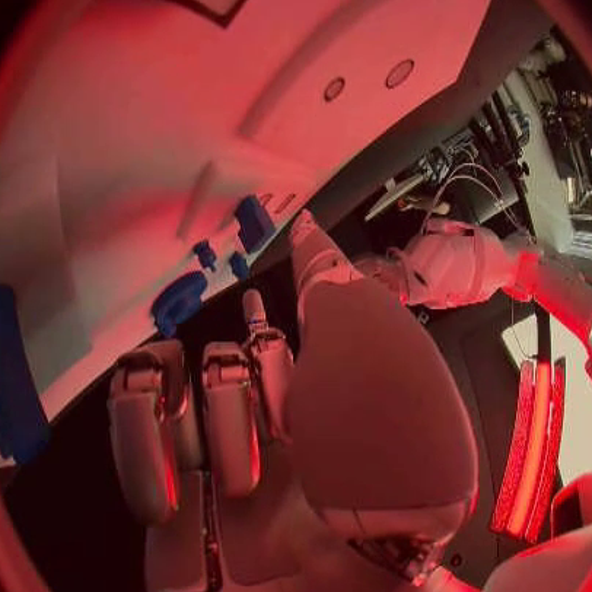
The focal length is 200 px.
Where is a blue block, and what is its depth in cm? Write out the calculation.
Position in the image: (254, 220)
Endpoints: (239, 229), (269, 214)
Span in pixels = √((269 - 239)² + (229 - 214)²) = 34 px
Physical span ≈ 2.1 cm
Distance from the camera = focal length · physical span / span in pixels = 200 · 2.1 / 34 = 12.4 cm
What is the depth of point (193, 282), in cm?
15.7
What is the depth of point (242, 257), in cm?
21.3
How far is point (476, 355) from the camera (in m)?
1.749
